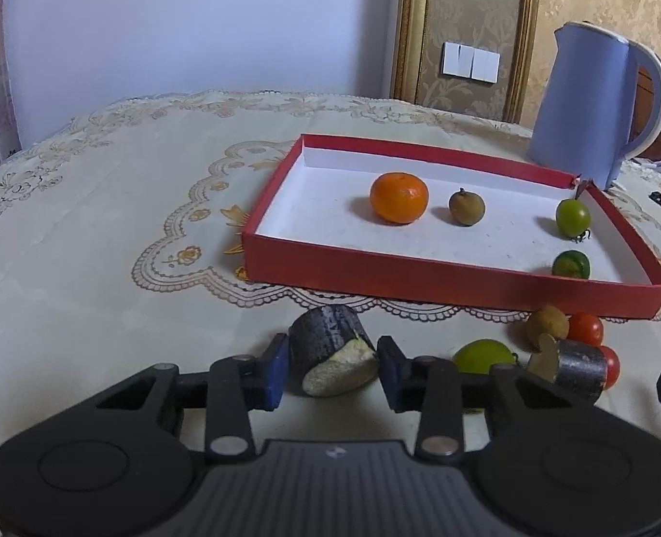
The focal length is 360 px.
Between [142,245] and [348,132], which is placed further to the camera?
[348,132]

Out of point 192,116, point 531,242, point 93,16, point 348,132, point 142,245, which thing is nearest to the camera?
point 142,245

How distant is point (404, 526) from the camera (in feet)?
0.14

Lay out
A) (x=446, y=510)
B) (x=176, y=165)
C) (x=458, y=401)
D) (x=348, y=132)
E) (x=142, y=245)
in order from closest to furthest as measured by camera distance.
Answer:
(x=446, y=510) → (x=458, y=401) → (x=142, y=245) → (x=176, y=165) → (x=348, y=132)

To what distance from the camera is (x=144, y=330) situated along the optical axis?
0.18 m

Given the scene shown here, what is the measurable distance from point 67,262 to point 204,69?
825 mm

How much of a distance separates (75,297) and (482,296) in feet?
0.83

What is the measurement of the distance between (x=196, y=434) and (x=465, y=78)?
100.0cm

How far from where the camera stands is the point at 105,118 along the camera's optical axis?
1.723ft

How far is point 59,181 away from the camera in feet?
1.06

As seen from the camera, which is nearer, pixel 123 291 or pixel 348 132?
pixel 123 291

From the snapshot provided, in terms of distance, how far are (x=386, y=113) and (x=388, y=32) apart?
0.45m

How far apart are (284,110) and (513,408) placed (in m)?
0.55

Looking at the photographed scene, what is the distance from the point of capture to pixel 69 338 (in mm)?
164

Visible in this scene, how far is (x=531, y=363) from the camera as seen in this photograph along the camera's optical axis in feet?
0.52

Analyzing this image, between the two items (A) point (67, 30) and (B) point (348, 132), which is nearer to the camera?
(B) point (348, 132)

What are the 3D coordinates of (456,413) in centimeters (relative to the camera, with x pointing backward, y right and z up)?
(-7.1, 2.7, -3.2)

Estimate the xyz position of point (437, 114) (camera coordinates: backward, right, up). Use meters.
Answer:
(-0.606, 0.200, 0.287)

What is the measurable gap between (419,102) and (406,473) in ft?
3.17

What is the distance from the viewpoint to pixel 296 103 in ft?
1.89

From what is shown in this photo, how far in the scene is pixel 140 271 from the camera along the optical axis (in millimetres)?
214

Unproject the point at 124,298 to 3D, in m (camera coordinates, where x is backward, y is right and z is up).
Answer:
(-0.194, -0.126, -0.020)

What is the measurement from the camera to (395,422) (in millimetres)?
147
